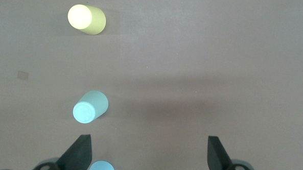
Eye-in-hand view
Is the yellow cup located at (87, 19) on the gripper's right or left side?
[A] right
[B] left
B
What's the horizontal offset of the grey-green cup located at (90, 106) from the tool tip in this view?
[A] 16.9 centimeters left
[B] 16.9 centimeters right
A
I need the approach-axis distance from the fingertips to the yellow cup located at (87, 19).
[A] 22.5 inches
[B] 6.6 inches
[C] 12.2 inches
C
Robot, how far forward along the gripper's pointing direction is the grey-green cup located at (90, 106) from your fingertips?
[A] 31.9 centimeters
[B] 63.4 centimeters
A
